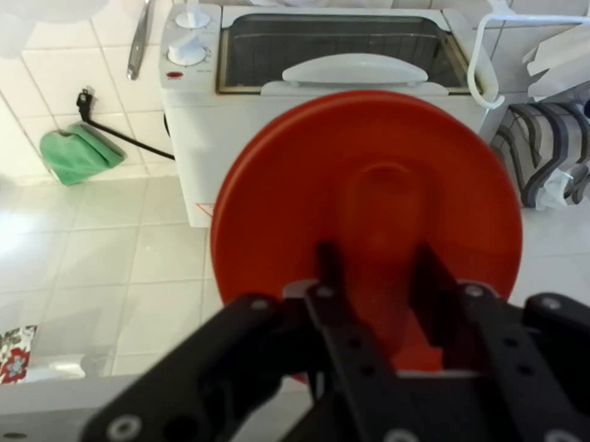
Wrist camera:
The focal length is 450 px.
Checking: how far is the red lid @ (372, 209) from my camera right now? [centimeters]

16.0cm

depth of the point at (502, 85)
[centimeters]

69.6cm

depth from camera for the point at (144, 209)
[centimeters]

76.9cm

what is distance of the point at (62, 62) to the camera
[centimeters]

62.9cm

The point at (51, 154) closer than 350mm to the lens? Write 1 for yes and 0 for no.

0

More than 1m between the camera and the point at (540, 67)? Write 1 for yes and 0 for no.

0

